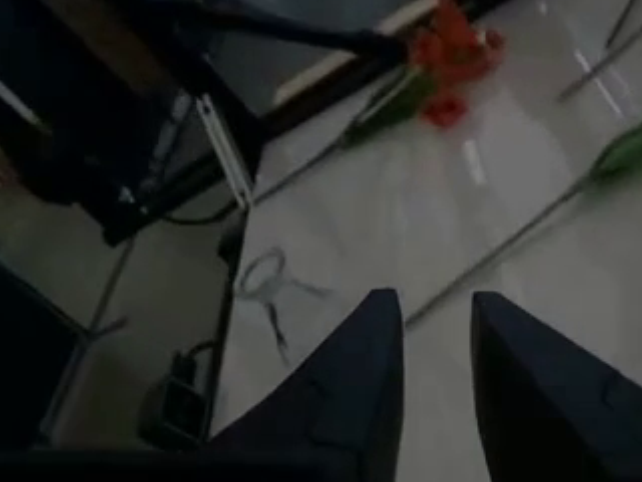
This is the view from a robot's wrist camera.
quick q: the spot at pixel [342, 412] farther from cam than the spot at pixel [416, 101]? True or false? false
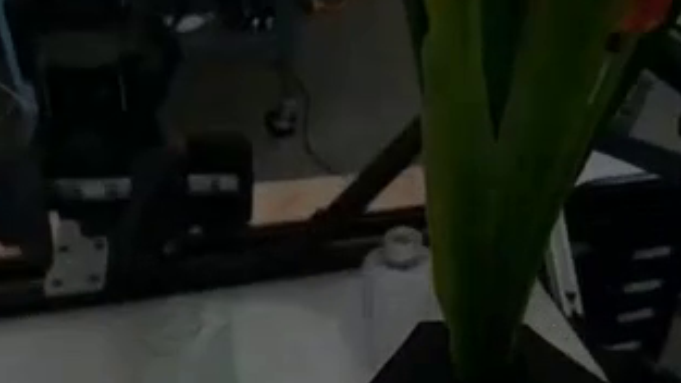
quick q: the spot at pixel [257, 144] farther from cam than the spot at pixel [264, 290]? True or false? true
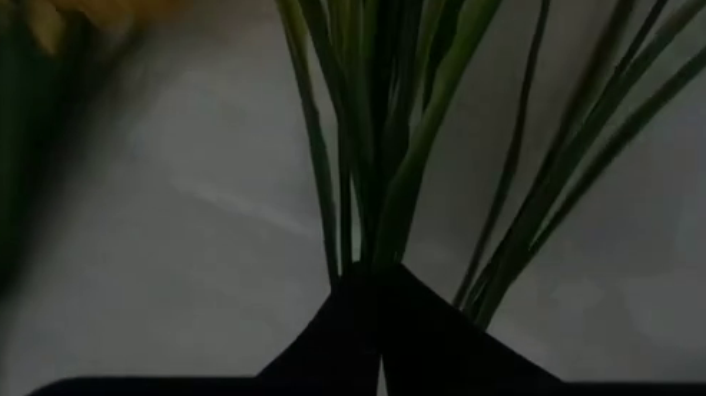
quick q: the spot at pixel [374, 120] farther from cam than the spot at pixel [102, 123]? True or false? false
